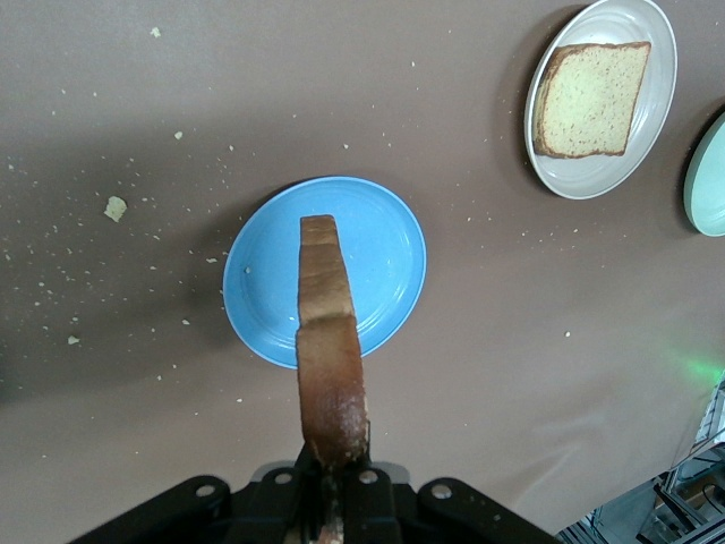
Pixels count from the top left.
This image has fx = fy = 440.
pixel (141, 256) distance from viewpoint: 0.360 metres
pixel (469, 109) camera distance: 0.421 metres
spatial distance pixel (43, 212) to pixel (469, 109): 0.370 metres
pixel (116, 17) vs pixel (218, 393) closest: pixel (116, 17)
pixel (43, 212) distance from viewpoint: 0.322 metres
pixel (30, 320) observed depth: 0.348 metres
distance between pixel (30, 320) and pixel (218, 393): 0.174 metres
